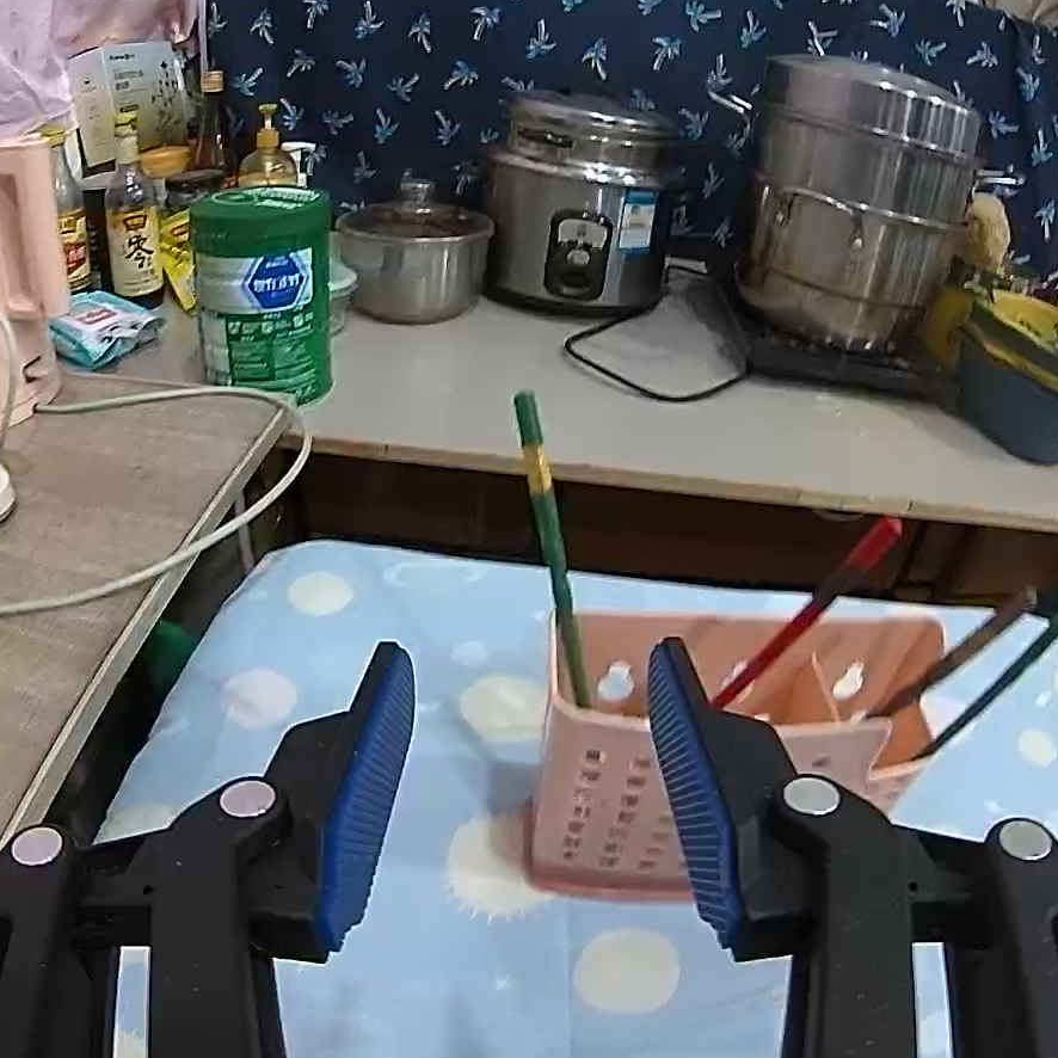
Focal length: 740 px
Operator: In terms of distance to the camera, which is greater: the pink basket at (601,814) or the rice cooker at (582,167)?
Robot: rice cooker
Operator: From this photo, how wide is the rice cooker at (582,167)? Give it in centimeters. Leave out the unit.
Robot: 22.2
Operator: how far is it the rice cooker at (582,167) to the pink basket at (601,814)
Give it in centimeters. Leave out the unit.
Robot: 70.3
